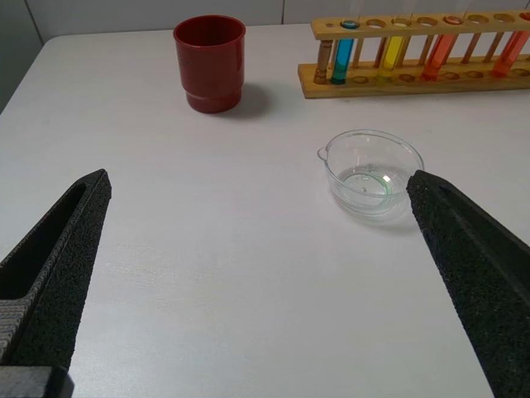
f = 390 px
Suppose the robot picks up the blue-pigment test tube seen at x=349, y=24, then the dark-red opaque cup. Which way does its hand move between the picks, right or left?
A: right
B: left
B

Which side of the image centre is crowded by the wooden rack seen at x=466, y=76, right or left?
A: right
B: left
A

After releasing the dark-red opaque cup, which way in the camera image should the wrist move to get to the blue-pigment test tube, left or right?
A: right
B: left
A

